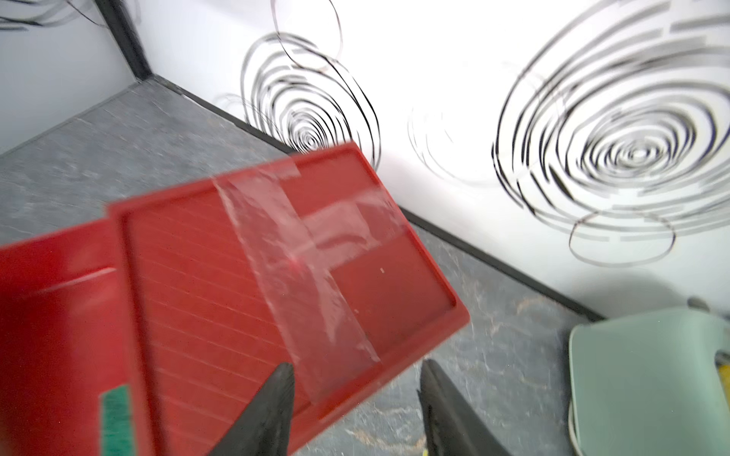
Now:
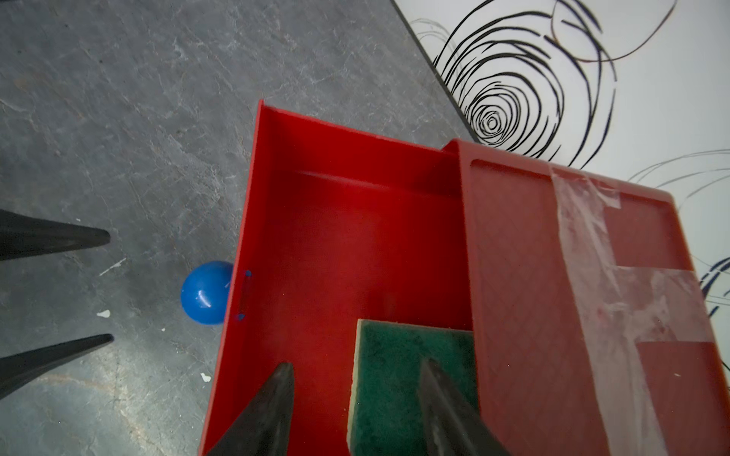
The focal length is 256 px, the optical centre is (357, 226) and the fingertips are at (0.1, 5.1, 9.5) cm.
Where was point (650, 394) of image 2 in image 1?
[347, 304]
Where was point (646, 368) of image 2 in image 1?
[342, 284]
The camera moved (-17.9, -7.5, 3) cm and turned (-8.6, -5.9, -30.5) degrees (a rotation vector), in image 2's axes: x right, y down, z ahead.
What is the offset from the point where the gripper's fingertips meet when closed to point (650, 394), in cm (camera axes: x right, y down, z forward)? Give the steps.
Match in image 1: (347, 304)
Lens distortion: small
Without the rotation = (347, 304) rotated by (8.6, 5.9, 30.5) degrees = (345, 257)
Shift in x = 345 − 650 = -305 px
Pixels from centre = 345 − 357 = -12 px
Depth = (focal length × move right − pixels from centre × move ahead) / shift = (256 × (-17.9) − (-12) × 3) / (-305) = (-4582.4 − (-36)) / (-305) = -4546.4 / (-305) = 14.9 cm
Right of the camera ≈ 17.1 cm
Down from the camera ≈ 9.1 cm
From the fingertips = (right, down, depth) − fingertips = (17.1, 9.1, 14.9) − (0.1, 5.1, 9.5) = (17.0, 4.0, 5.4) cm
Between the fingers? no
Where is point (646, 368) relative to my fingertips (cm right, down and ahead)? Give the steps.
Match in image 1: (342, 284)
Lens distortion: small
Without the rotation = (342, 284) rotated by (8.6, 5.9, 30.5) degrees = (350, 238)
Shift in x = 350 − 646 = -296 px
Pixels from centre = 350 − 357 = -7 px
Depth = (focal length × move right − pixels from centre × move ahead) / shift = (256 × (-17.9) − (-7) × 3) / (-296) = (-4582.4 − (-21)) / (-296) = -4561.4 / (-296) = 15.4 cm
Right of the camera ≈ 17.5 cm
Down from the camera ≈ 8.0 cm
From the fingertips = (right, down, depth) − fingertips = (17.5, 8.0, 15.4) − (0.1, 5.1, 9.5) = (17.4, 2.9, 5.9) cm
Between the fingers? no
